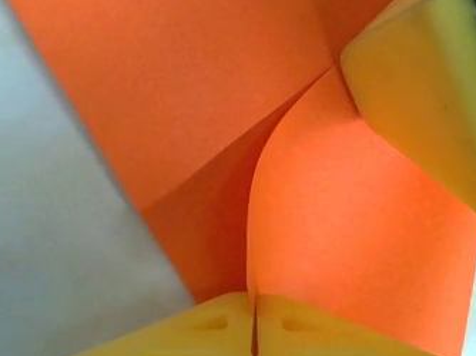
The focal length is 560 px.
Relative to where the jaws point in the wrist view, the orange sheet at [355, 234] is 0.011 m up.
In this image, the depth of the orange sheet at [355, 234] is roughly 0.098 m.
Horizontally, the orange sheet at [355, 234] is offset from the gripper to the right.
